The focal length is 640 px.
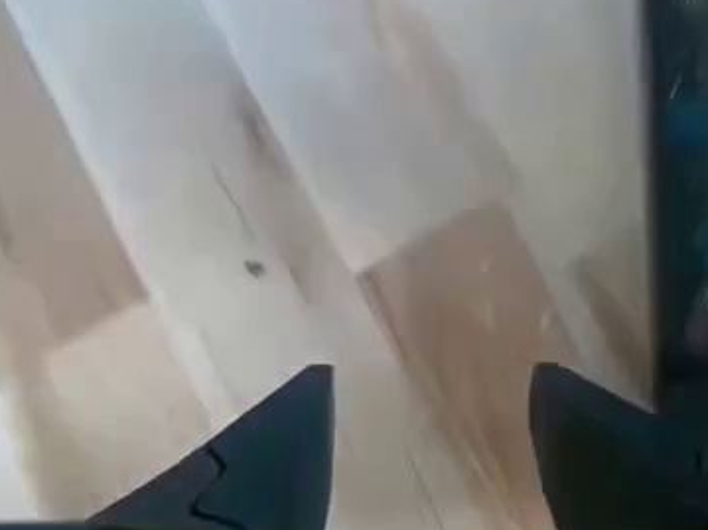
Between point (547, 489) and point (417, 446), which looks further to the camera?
point (417, 446)

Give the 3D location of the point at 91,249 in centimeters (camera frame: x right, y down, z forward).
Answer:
(-6.1, -0.4, 15.2)

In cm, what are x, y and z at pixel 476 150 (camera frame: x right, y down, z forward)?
(2.8, -2.6, 14.7)

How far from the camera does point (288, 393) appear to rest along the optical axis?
0.091 m

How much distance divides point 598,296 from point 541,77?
0.173ft

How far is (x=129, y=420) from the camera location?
0.477 ft

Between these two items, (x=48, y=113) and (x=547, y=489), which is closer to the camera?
(x=547, y=489)

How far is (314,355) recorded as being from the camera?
0.144 meters

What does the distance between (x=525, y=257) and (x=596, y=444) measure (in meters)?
0.070

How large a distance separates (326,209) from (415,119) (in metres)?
0.030

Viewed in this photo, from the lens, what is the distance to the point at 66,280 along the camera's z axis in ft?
0.498

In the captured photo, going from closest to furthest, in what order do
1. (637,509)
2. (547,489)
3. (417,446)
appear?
(637,509) < (547,489) < (417,446)

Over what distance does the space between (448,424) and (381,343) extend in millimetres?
23

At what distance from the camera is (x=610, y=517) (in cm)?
7.5

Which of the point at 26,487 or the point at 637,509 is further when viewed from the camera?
the point at 26,487

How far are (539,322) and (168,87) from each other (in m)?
0.104

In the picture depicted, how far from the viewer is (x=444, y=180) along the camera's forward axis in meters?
0.147

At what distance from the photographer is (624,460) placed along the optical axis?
71mm

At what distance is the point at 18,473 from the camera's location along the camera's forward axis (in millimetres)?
146

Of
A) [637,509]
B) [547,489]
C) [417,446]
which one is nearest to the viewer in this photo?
[637,509]

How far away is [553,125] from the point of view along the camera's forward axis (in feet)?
0.481

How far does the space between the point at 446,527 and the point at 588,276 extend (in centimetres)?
6.3

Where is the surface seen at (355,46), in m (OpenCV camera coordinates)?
(0.001, -0.052, 0.154)
